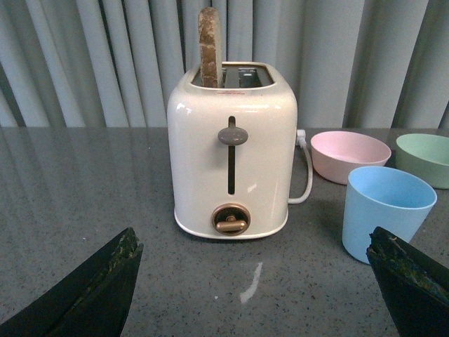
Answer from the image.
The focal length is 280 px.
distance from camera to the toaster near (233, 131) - 9 inches
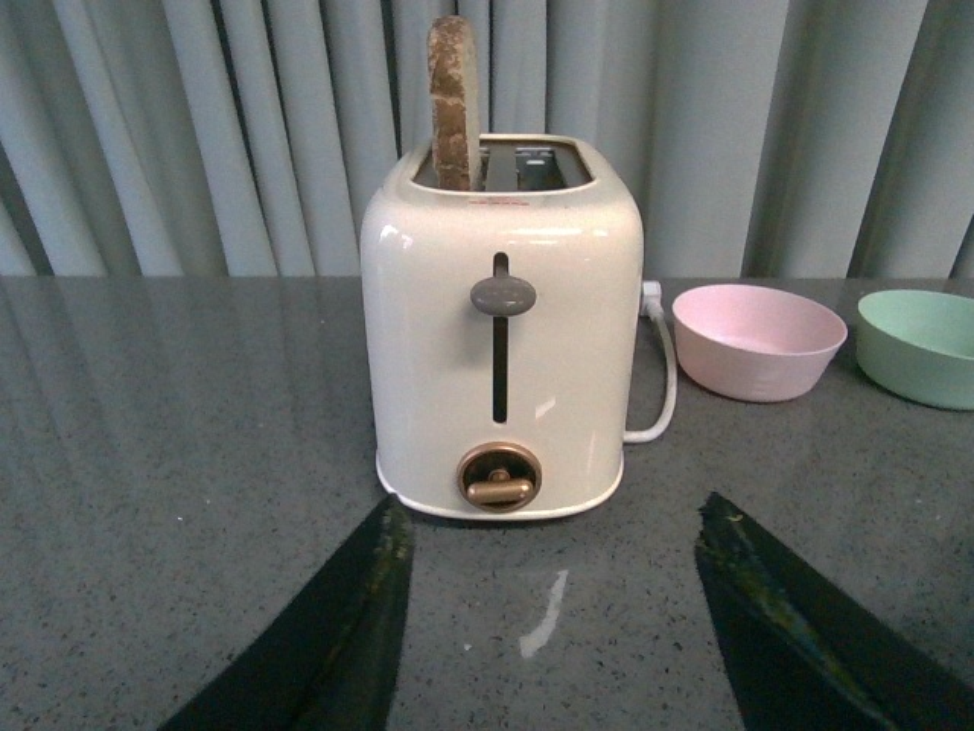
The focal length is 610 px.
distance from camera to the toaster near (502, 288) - 9 inches
